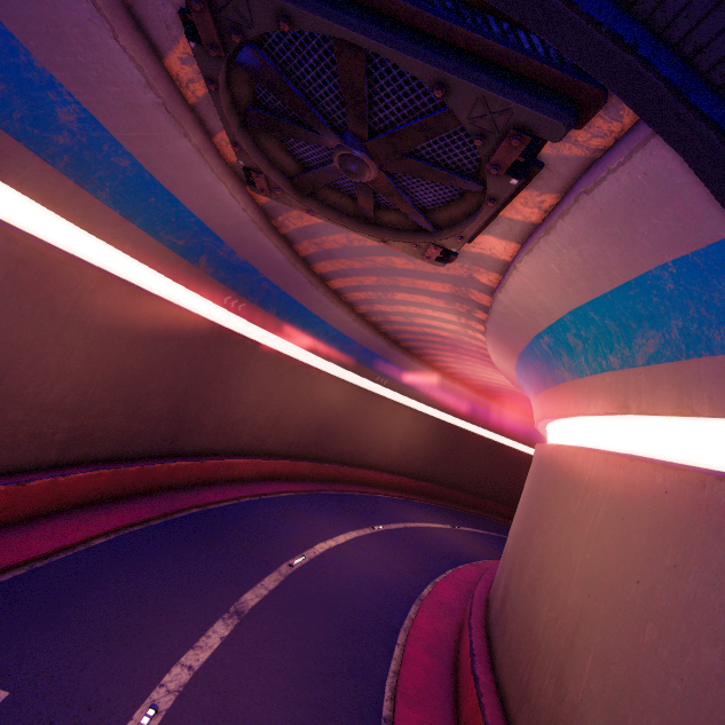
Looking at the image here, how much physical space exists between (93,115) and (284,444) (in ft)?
65.0

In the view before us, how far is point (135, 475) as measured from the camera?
1434 centimetres

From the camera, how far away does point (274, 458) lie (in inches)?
916

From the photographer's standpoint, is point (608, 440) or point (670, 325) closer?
point (670, 325)

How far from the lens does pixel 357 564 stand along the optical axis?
1631 cm

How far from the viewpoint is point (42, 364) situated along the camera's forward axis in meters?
10.3

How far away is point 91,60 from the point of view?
6.42 metres

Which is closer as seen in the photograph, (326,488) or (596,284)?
(596,284)

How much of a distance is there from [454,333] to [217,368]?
12.4m

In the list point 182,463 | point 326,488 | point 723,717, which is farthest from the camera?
point 326,488

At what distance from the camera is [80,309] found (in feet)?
35.3

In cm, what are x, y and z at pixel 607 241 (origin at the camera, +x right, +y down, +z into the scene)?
(398, -197, 595)

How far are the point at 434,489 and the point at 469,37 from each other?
37108 millimetres

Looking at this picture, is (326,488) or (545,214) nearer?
(545,214)

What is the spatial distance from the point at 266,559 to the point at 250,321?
1058 centimetres

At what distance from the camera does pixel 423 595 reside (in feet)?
51.6

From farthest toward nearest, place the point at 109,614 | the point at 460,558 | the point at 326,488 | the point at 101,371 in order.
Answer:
the point at 326,488
the point at 460,558
the point at 101,371
the point at 109,614

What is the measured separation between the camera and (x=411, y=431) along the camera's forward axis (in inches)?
1381

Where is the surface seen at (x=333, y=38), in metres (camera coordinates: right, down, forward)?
(-0.38, -4.30, 4.87)

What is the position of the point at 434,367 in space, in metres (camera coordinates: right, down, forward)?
(6.05, 0.39, 30.69)

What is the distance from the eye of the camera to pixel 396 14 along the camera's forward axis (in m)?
4.24

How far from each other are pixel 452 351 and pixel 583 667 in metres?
19.5

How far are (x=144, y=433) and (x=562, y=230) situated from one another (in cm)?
1579
